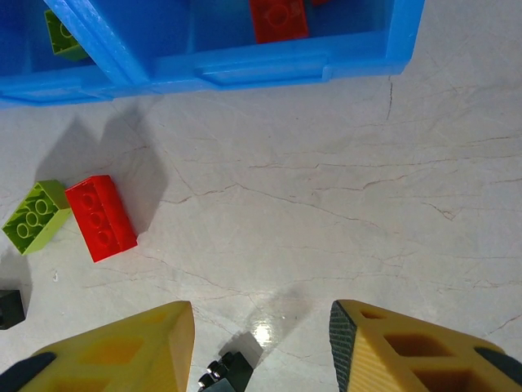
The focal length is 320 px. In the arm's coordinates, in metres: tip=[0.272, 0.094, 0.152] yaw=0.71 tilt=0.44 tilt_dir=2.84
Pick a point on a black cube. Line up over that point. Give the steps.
Black cube: at (227, 377)
Where the gripper would land: (309, 228)
Offset right in the picture ≈ -0.056 m
Offset up in the picture ≈ -0.107 m
Picture right, in the arm's axes = (cos(yaw), sin(yaw)) = (cos(0.71), sin(0.71)) = (0.758, 0.652)
Picture up, in the arm's axes = (-sin(yaw), cos(yaw)) = (-0.652, 0.758)
Move = offset right · picture right + offset up · picture up = -0.056 · (0.758, 0.652) + (-0.107) · (-0.652, 0.758) = (0.027, -0.118) m
Target = tip + move = (0.272, 0.094) + (0.027, -0.118) = (0.299, -0.024) m
Distance to move = √(0.027² + (-0.118)²) = 0.121 m
Lined up before the move (within 0.02 m)? 0.121 ≥ 0.02, so no
